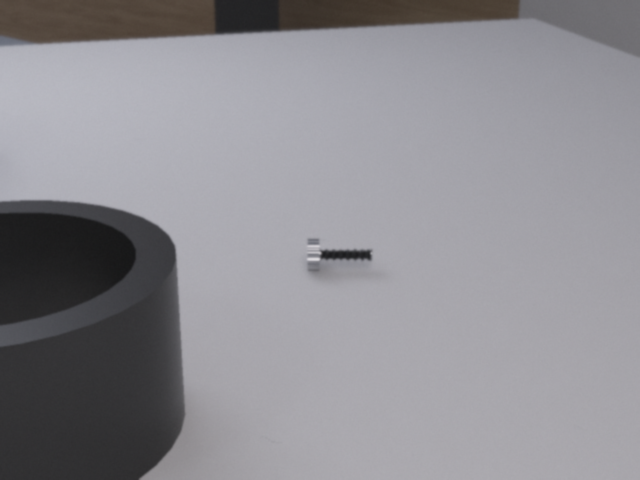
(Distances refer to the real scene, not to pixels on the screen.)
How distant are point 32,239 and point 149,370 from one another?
0.07 metres

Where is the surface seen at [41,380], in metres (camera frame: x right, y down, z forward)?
(-0.063, 0.032, 0.232)

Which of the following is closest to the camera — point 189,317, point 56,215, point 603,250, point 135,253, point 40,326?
point 40,326

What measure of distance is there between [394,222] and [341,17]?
330.2cm

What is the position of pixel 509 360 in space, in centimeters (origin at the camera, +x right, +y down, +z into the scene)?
(5.9, 3.7, 31.9)

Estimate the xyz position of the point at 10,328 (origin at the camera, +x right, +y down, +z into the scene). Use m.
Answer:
(-0.070, 0.020, 0.233)

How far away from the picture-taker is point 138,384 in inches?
9.95

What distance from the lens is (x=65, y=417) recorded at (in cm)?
23.8

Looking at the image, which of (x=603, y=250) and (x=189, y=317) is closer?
(x=189, y=317)

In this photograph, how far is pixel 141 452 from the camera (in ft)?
0.85

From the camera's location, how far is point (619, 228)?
42.2cm

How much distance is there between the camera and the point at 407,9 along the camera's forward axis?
343.9cm

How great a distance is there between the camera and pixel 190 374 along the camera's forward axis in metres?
0.31

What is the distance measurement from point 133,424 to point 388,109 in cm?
37.3

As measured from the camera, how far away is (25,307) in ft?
1.03

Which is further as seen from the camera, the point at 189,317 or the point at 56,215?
the point at 189,317

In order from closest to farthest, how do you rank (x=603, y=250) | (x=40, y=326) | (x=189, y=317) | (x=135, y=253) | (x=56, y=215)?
(x=40, y=326) → (x=135, y=253) → (x=56, y=215) → (x=189, y=317) → (x=603, y=250)

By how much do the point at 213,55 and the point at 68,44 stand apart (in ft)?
0.39

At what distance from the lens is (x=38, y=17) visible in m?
4.84

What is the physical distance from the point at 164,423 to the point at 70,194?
0.709 ft

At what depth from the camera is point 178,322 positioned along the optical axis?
275 millimetres

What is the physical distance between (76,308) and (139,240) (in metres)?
0.04

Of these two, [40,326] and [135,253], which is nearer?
[40,326]
